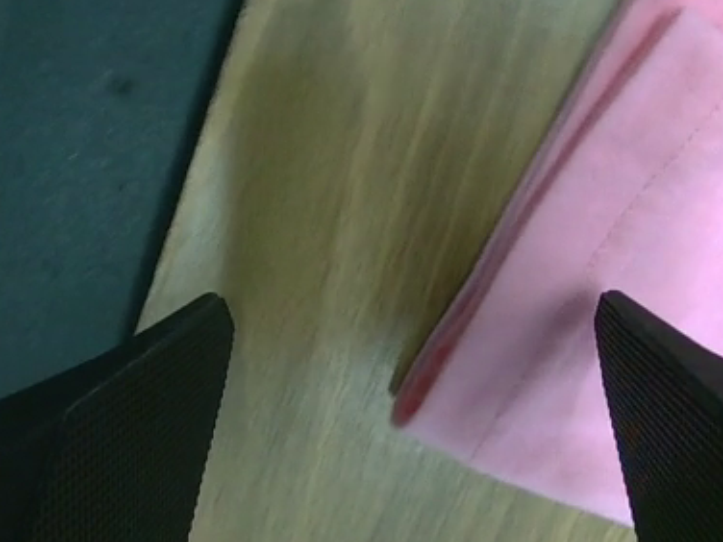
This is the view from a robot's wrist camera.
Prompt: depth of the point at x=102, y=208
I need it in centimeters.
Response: It's 15.8 centimeters away.

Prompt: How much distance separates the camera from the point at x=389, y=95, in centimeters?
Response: About 14.8 centimeters.

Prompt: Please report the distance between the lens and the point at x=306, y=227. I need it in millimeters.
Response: Estimated at 158 millimeters.

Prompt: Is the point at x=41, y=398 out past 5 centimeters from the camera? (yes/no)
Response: Yes.

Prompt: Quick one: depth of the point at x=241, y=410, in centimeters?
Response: Maybe 17.3 centimeters.

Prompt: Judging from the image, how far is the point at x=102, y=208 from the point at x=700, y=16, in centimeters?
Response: Straight line: 12.3 centimeters.

